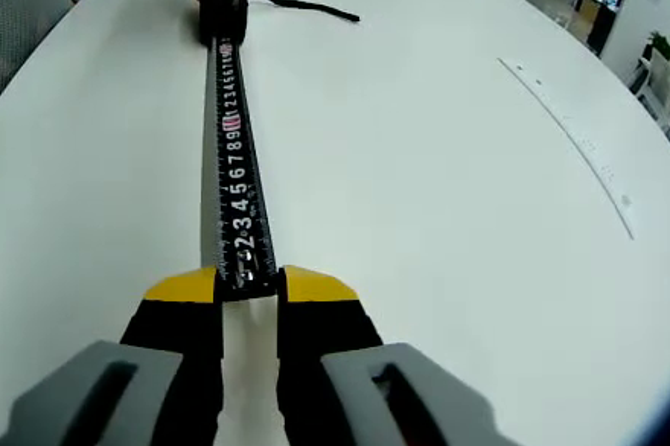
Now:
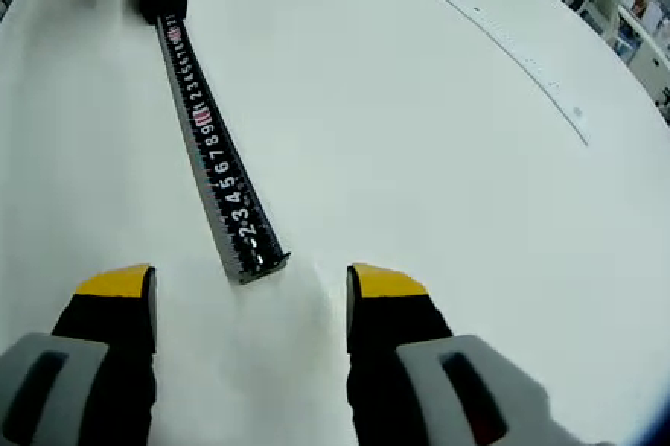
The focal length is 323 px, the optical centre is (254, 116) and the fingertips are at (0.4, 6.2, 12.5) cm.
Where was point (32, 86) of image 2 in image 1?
[79, 84]
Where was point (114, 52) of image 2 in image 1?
[164, 67]
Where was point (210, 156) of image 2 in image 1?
[228, 160]
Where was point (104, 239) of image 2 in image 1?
[110, 237]
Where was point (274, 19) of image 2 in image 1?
[332, 63]
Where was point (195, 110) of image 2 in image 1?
[226, 116]
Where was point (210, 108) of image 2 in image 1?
[242, 117]
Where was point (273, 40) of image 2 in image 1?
[325, 84]
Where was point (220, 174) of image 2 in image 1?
[232, 179]
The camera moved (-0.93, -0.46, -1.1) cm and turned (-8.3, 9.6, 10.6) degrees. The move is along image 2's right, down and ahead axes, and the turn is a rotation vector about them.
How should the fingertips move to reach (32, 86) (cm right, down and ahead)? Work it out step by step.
Match in image 1: (79, 84)
Lens distortion: too large to triangulate
Estimated depth ~ 22.9 cm
Right of the camera ~ -19.0 cm
Down from the camera ~ -2.7 cm
Offset = (right, down, depth) - fingertips = (-19.0, -2.7, 22.9) - (0.4, 6.2, 12.5) = (-19.4, -8.9, 10.4) cm
Between the fingers? no
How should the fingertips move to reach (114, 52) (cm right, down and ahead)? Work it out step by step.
Match in image 1: (164, 67)
Lens distortion: too large to triangulate
Estimated depth ~ 25.7 cm
Right of the camera ~ -12.0 cm
Down from the camera ~ -5.6 cm
Offset = (right, down, depth) - fingertips = (-12.0, -5.6, 25.7) - (0.4, 6.2, 12.5) = (-12.4, -11.8, 13.2) cm
Between the fingers? no
